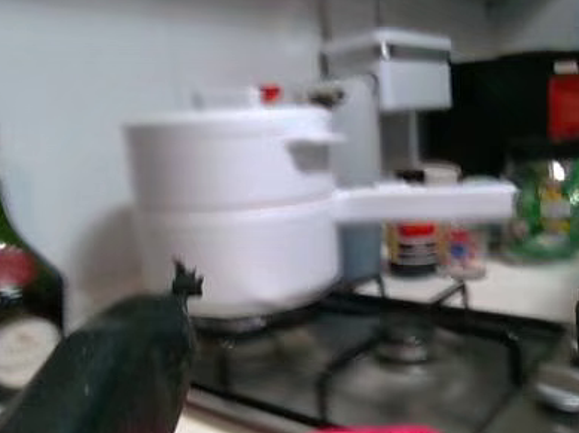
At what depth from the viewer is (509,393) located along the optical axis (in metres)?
0.398

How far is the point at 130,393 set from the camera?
71 mm

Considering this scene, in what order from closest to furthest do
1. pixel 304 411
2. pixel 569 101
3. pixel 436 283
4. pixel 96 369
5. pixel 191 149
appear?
pixel 96 369
pixel 304 411
pixel 191 149
pixel 436 283
pixel 569 101

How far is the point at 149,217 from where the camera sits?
1.736 feet

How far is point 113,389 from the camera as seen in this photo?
6.8cm

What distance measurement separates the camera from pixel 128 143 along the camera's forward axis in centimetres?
53.2

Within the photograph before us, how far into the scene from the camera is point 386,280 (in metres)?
0.750

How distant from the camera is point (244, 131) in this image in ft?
1.625

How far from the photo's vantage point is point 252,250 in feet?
1.658

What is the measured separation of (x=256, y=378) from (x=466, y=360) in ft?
0.543

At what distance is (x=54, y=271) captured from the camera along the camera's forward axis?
525mm

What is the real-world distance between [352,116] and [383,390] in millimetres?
364

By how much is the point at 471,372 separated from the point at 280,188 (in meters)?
0.212

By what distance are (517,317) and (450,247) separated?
0.673 feet

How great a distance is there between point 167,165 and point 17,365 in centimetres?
19.6

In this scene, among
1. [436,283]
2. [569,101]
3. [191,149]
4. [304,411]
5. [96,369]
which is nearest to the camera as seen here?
[96,369]

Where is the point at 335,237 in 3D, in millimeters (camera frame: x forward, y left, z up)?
(562, -43, -20)

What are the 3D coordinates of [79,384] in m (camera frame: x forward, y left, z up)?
(0.067, 0.023, -0.018)

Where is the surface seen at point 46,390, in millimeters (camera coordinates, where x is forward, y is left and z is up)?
(66, 26, -19)

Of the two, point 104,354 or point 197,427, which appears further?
point 197,427

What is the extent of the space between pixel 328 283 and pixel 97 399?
1.627ft

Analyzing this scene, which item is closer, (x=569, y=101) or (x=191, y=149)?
(x=191, y=149)

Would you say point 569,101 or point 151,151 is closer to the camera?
point 151,151
